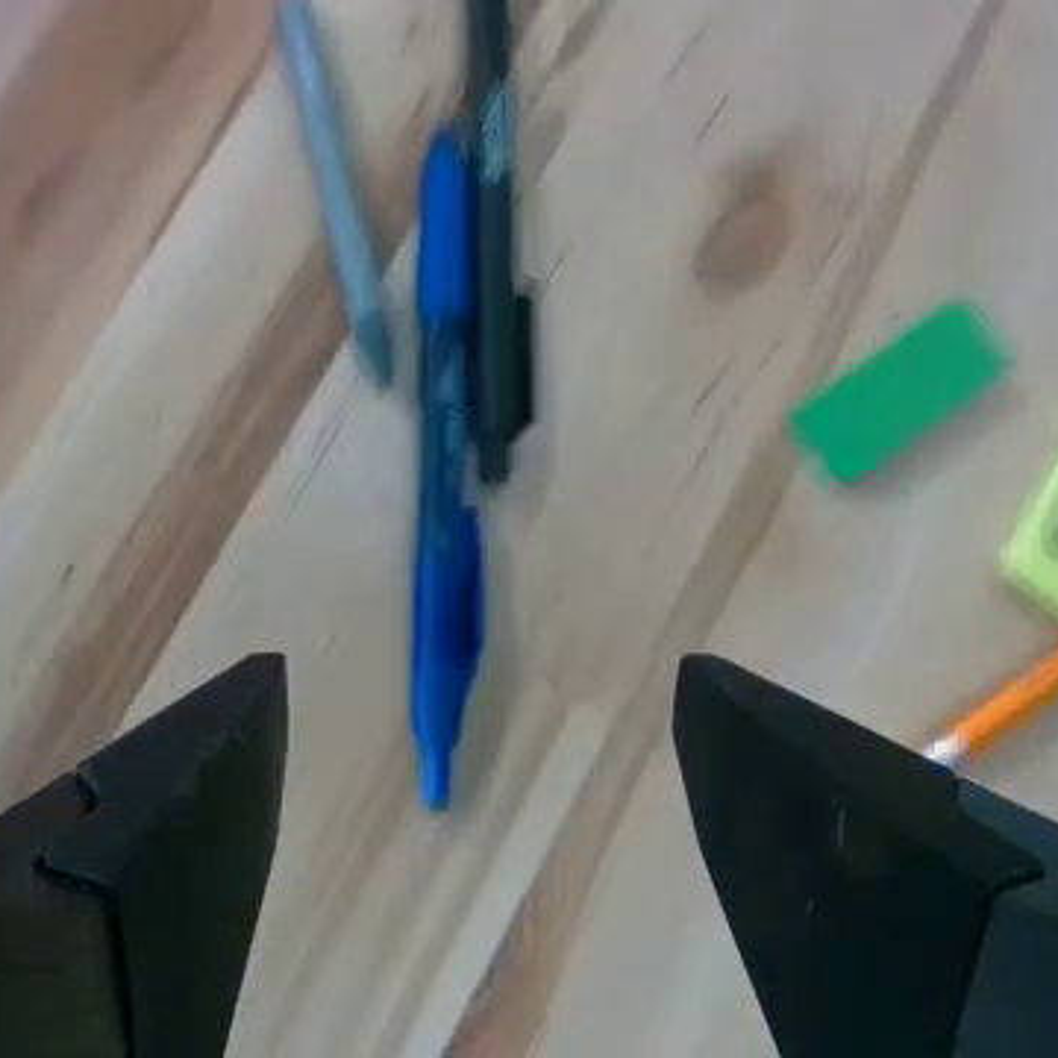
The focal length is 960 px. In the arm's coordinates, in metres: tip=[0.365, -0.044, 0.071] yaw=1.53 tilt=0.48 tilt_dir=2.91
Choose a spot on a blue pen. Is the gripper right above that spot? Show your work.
Blue pen: pixel (448, 568)
Where the gripper would land: (425, 683)
Gap right in the picture ~ 0.004 m
Gap up in the picture ~ 0.022 m
Picture right, in the arm's axes = (cos(yaw), sin(yaw)) = (cos(1.53), sin(1.53)) = (0.041, 0.999)
Picture up, in the arm's axes = (-sin(yaw), cos(yaw)) = (-0.999, 0.041)
Move = gap right * picture right + gap up * picture up = 0.004 * (0.041, 0.999) + 0.022 * (-0.999, 0.041) = (-0.022, 0.005) m
Goal = tip + move = (0.365, -0.044) + (-0.022, 0.005) = (0.343, -0.039) m
Distance to move = sqrt((-0.022)**2 + 0.005**2) = 0.023 m
Lined up (within 0.02 m)? 0.023 >= 0.02, so no
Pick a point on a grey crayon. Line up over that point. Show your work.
Grey crayon: pixel (357, 263)
Where the gripper would land: (425, 683)
Gap right in the picture ~ -0.015 m
Gap up in the picture ~ 0.086 m
Picture right, in the arm's axes = (cos(yaw), sin(yaw)) = (cos(1.53), sin(1.53)) = (0.041, 0.999)
Picture up, in the arm's axes = (-sin(yaw), cos(yaw)) = (-0.999, 0.041)
Move = gap right * picture right + gap up * picture up = -0.015 * (0.041, 0.999) + 0.086 * (-0.999, 0.041) = (-0.087, -0.011) m
Goal = tip + move = (0.365, -0.044) + (-0.087, -0.011) = (0.278, -0.055) m
Distance to move = sqrt((-0.087)**2 + (-0.011)**2) = 0.088 m
Lined up already (within 0.02 m)? 0.088 >= 0.02, so no
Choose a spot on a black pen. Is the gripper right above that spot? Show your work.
Black pen: pixel (501, 395)
Where the gripper would land: (425, 683)
Gap right in the picture ~ 0.015 m
Gap up in the picture ~ 0.058 m
Picture right, in the arm's axes = (cos(yaw), sin(yaw)) = (cos(1.53), sin(1.53)) = (0.041, 0.999)
Picture up, in the arm's axes = (-sin(yaw), cos(yaw)) = (-0.999, 0.041)
Move = gap right * picture right + gap up * picture up = 0.015 * (0.041, 0.999) + 0.058 * (-0.999, 0.041) = (-0.057, 0.017) m
Goal = tip + move = (0.365, -0.044) + (-0.057, 0.017) = (0.308, -0.027) m
Distance to move = sqrt((-0.057)**2 + 0.017**2) = 0.059 m
Lined up (within 0.02 m)? 0.059 >= 0.02, so no
